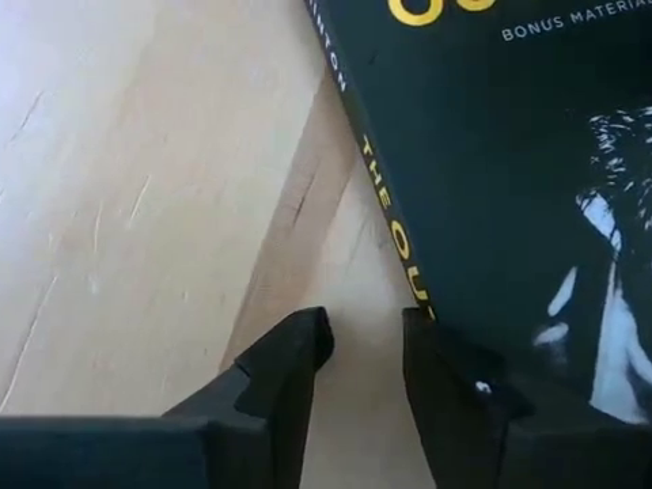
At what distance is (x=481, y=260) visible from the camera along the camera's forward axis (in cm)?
9.5

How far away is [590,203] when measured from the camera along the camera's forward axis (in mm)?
96

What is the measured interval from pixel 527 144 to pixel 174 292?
88 mm

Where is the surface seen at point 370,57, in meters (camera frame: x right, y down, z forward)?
(0.010, -0.042, 0.100)

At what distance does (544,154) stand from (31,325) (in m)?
0.123

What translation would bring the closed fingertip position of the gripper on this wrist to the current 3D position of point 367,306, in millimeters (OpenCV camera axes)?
(2, -5, 0)

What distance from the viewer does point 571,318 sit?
93 millimetres

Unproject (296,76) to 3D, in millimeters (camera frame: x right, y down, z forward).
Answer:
(-8, -44, 116)

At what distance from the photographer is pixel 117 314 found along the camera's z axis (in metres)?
0.103

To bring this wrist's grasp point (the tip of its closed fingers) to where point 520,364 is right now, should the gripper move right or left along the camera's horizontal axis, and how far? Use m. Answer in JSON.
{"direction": "right", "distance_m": 0.033}

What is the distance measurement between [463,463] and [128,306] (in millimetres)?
80

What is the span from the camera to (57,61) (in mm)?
110

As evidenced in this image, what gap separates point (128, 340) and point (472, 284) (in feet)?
0.261

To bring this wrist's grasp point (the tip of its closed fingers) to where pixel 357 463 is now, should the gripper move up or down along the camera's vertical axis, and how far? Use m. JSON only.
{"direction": "down", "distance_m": 0.032}

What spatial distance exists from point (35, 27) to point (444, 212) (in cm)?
11.2

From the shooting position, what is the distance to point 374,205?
4.46 inches

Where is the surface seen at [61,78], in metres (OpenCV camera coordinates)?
(-0.067, -0.042, 0.110)

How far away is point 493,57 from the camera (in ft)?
0.327

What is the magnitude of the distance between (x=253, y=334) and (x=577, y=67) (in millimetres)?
97

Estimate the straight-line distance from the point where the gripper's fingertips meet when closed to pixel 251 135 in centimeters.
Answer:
5.5

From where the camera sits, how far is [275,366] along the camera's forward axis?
0.238 ft

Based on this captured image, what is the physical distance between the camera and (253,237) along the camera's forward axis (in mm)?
109
